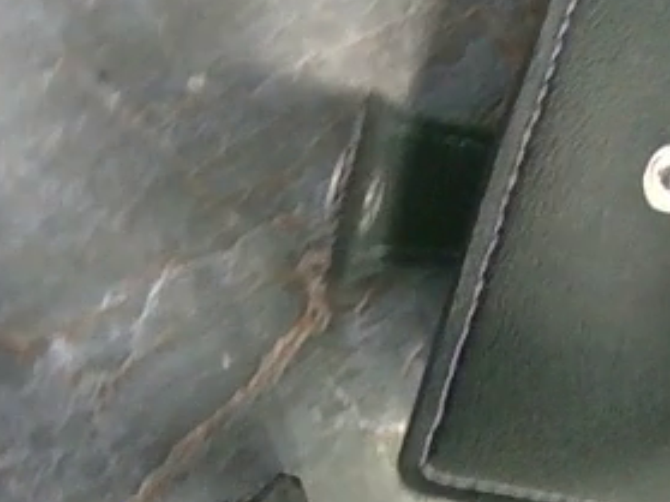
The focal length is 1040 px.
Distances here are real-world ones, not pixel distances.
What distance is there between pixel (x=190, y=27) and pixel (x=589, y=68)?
5.0 cm
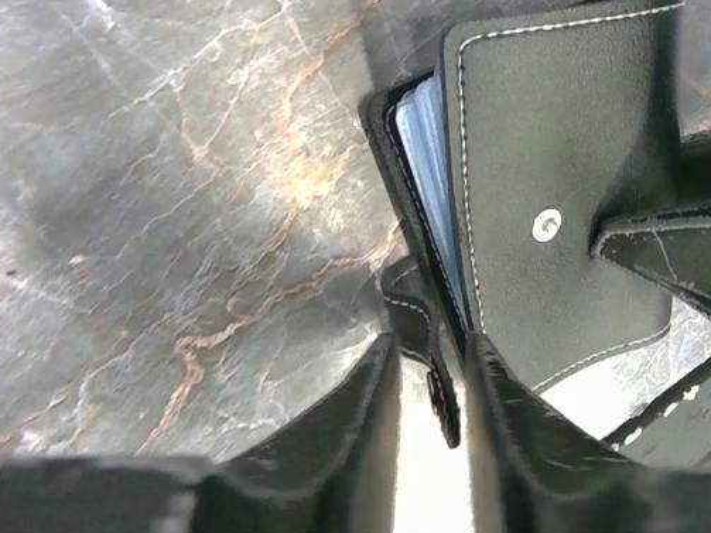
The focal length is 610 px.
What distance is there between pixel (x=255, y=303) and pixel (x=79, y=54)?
6.0 cm
